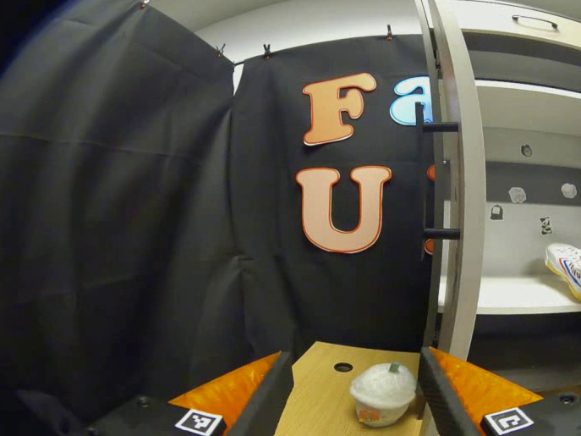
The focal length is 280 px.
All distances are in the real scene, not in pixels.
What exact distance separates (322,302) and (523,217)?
811 millimetres

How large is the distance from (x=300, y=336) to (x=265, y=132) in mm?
1023

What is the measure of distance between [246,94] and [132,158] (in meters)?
0.724

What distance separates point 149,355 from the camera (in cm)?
70.1

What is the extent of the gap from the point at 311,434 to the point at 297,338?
670 millimetres

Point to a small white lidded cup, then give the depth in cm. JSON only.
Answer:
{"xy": [382, 394], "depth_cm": 40.8}

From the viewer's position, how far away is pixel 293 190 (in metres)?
1.085

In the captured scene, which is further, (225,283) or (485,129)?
(225,283)

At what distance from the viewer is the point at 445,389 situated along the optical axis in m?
0.079

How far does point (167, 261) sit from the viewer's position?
846 millimetres

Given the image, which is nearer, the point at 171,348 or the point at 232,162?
the point at 171,348

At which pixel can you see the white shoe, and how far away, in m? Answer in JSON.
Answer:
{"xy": [576, 272], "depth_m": 0.290}

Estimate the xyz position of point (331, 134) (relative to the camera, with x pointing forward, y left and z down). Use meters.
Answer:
(1.015, -0.146, -0.377)

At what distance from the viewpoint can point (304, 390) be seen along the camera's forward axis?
61.0cm

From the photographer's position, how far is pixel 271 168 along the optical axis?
1154mm

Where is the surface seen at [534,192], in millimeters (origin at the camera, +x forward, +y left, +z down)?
(549, -697, -101)

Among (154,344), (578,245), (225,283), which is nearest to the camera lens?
(578,245)

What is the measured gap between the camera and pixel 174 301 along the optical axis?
2.728 ft

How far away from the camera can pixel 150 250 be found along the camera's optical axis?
0.804 m
